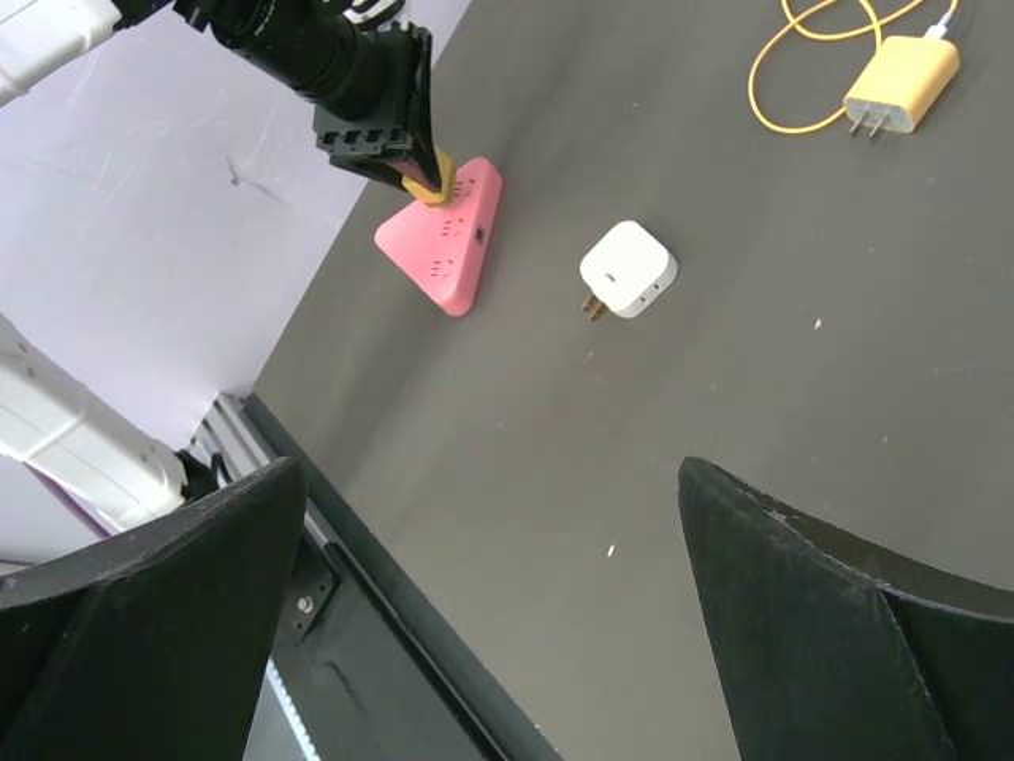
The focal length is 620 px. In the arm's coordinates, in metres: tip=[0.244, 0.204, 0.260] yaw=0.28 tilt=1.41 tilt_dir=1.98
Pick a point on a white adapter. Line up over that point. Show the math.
White adapter: at (628, 268)
Spot straight below the gripper: (782, 603)
Offset right in the picture ~ -0.056 m
Offset up in the picture ~ 0.232 m
Picture right, in the arm's axes = (cos(yaw), sin(yaw)) = (cos(0.28), sin(0.28)) = (0.961, 0.276)
Picture up, in the arm's axes = (-sin(yaw), cos(yaw)) = (-0.276, 0.961)
Move = offset right * picture right + offset up * picture up = -0.056 * (0.961, 0.276) + 0.232 * (-0.276, 0.961) = (-0.118, 0.207) m
Goal = tip + move = (0.244, 0.204) + (-0.118, 0.207) = (0.126, 0.411) m
Length of the move = sqrt((-0.118)**2 + 0.207**2) = 0.238 m
Lined up before moving (within 0.02 m)? 0.238 >= 0.02, so no
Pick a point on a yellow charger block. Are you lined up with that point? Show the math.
Yellow charger block: at (910, 70)
Spot straight below the gripper: (782, 603)
Offset right in the picture ~ 0.136 m
Offset up in the picture ~ 0.274 m
Picture right, in the arm's axes = (cos(yaw), sin(yaw)) = (cos(0.28), sin(0.28)) = (0.961, 0.276)
Picture up, in the arm's axes = (-sin(yaw), cos(yaw)) = (-0.276, 0.961)
Move = offset right * picture right + offset up * picture up = 0.136 * (0.961, 0.276) + 0.274 * (-0.276, 0.961) = (0.055, 0.301) m
Goal = tip + move = (0.244, 0.204) + (0.055, 0.301) = (0.299, 0.505) m
Length of the move = sqrt(0.055**2 + 0.301**2) = 0.306 m
Lined up (within 0.02 m)? 0.306 >= 0.02, so no
